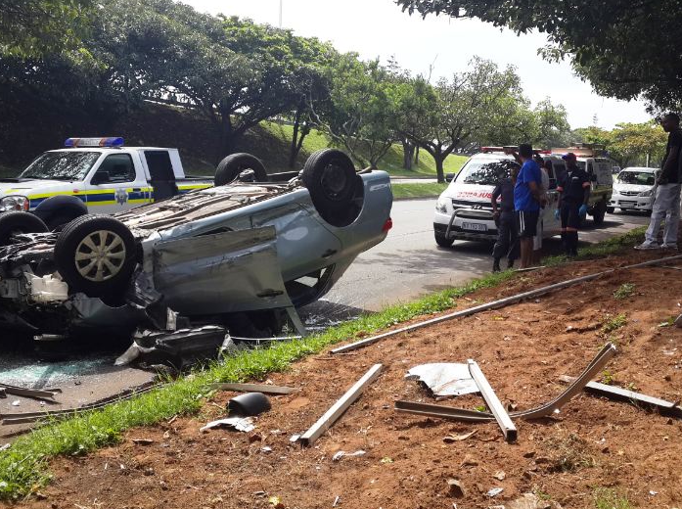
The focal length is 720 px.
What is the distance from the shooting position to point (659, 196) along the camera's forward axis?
10.0 m

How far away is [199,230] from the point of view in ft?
21.3

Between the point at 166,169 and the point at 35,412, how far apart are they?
7.81 metres

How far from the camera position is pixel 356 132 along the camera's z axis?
34.5 meters

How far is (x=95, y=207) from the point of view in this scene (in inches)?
440

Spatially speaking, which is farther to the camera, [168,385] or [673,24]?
[673,24]

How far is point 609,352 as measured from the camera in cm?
455

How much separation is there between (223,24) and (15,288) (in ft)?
98.6

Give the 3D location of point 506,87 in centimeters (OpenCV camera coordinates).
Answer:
(953, -962, 4110)

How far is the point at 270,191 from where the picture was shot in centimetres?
756

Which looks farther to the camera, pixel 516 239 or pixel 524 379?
pixel 516 239

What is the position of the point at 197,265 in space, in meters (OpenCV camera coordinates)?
(-1.27, 0.10, 6.44)

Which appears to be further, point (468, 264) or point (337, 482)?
point (468, 264)

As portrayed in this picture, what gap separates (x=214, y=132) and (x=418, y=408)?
33.9 meters

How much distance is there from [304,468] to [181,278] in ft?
9.93

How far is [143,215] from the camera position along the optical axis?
24.2 ft

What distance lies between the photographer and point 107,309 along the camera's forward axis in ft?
20.6

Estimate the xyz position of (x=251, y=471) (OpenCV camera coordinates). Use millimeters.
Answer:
(-457, 1114, 3786)

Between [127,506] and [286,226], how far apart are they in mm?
3893

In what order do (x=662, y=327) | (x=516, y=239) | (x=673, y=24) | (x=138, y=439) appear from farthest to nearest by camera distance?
1. (x=673, y=24)
2. (x=516, y=239)
3. (x=662, y=327)
4. (x=138, y=439)

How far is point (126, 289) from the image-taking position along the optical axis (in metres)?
6.23

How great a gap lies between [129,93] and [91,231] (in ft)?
76.9

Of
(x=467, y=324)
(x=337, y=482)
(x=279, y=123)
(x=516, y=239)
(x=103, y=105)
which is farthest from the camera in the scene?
(x=279, y=123)
